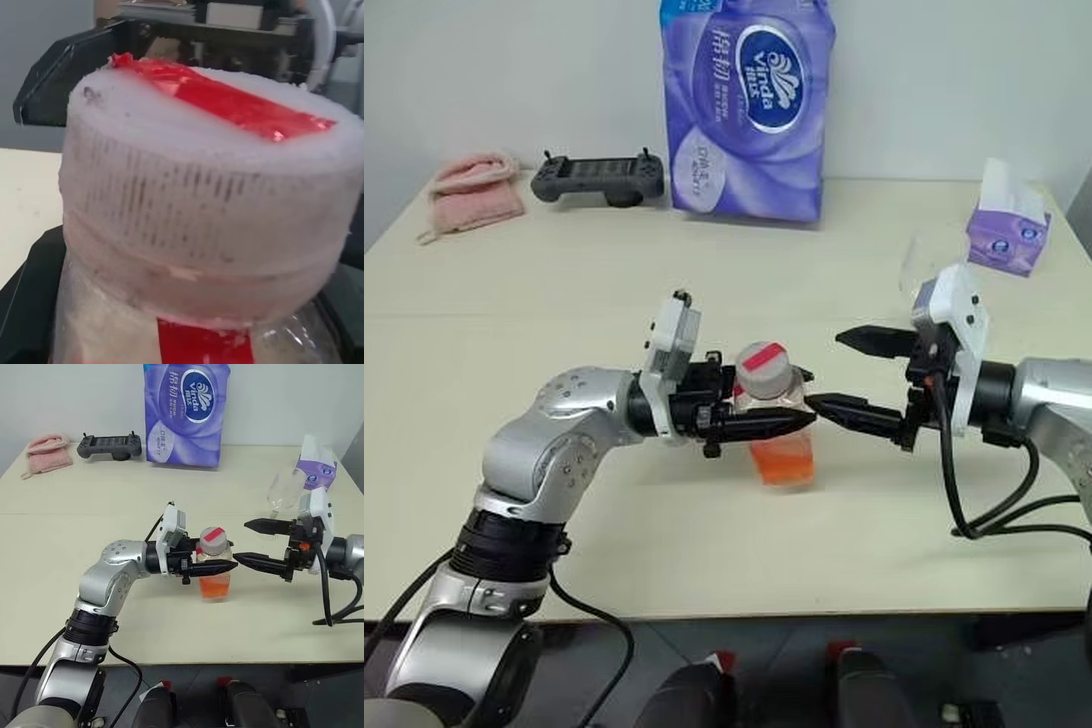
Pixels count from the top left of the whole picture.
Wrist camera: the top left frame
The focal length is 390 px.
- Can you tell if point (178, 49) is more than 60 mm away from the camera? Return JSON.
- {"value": true}
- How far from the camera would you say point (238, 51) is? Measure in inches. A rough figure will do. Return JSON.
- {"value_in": 6}
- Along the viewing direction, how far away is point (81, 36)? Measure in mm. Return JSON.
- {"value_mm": 130}
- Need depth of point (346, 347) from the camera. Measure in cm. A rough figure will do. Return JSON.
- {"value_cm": 6}
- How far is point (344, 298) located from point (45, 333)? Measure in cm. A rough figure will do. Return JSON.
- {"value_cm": 5}
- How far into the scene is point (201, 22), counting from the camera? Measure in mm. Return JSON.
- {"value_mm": 149}
